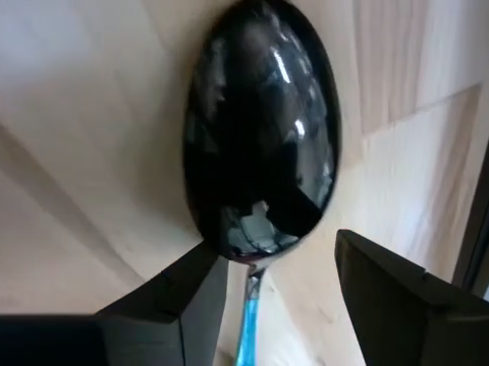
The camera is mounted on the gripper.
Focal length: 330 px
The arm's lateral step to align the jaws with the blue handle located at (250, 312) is 1.2 cm left.
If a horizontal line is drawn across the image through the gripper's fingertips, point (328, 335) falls below it.
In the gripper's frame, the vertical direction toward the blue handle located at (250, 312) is down.
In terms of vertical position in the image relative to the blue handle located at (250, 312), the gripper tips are further up.
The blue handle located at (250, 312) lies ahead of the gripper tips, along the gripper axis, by 1.2 cm.
